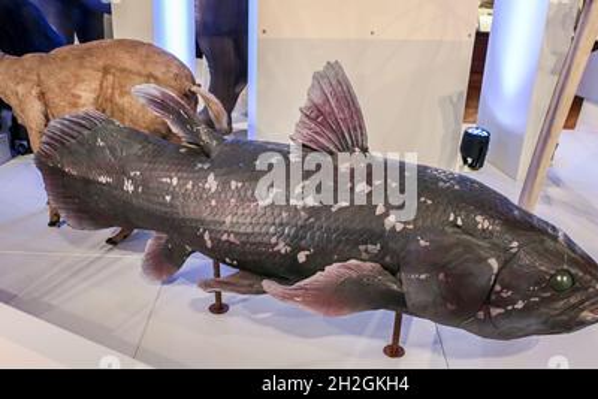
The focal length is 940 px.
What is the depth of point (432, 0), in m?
3.598
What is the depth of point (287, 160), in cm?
224.3
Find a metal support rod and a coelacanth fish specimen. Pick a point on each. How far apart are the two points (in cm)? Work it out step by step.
Metal support rod: at (219, 298), depth ≈ 273.0 cm
Coelacanth fish specimen: at (323, 242), depth ≈ 218.1 cm
Difference across the image ≈ 36.1 cm
Depth difference = 273.0 - 218.1 = 54.9 cm
Total distance = √(difference across the image² + depth difference²) = √(36.1² + 54.9²) = 65.7 cm
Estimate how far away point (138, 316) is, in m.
2.685
